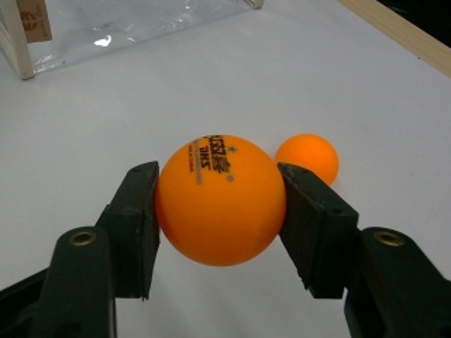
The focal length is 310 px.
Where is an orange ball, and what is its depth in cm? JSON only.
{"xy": [220, 195], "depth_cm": 6.5}
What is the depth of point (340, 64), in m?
0.291
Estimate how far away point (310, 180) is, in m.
0.082
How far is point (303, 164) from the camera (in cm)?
18.5
